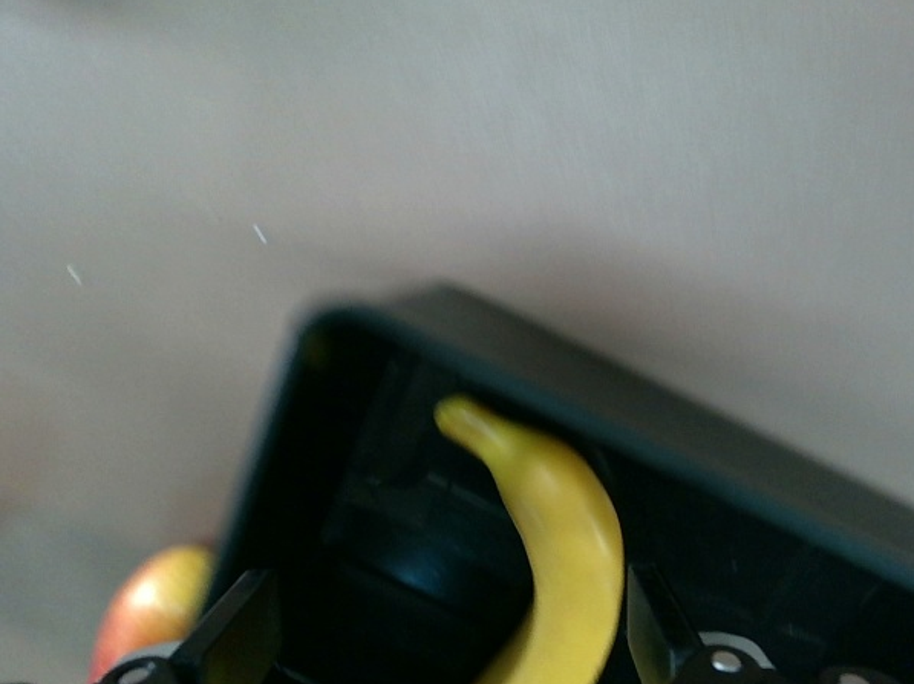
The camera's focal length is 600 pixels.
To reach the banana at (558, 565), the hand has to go right.
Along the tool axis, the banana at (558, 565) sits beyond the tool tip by 6 centimetres.
